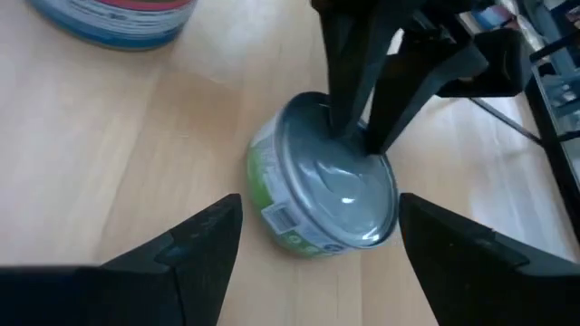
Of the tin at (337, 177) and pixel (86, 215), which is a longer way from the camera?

The tin at (337, 177)

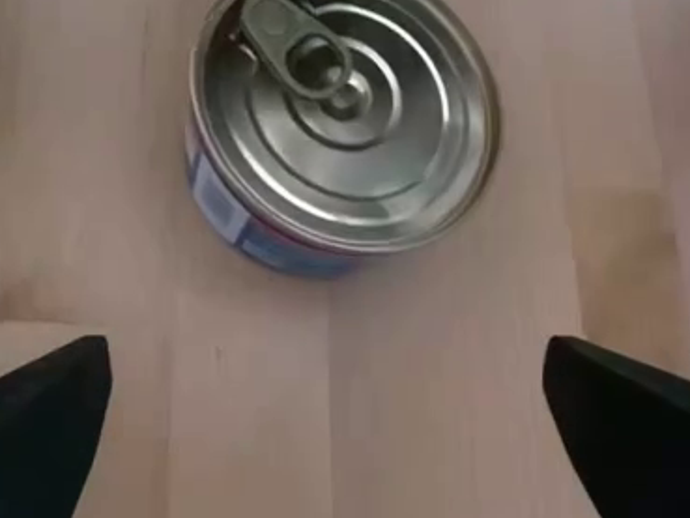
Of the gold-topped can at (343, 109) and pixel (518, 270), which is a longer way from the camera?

Pixel (518, 270)

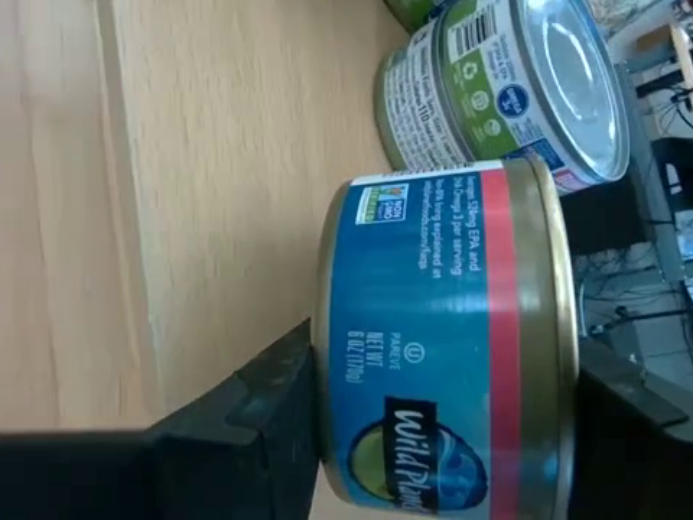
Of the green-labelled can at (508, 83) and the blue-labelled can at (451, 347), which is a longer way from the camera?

The green-labelled can

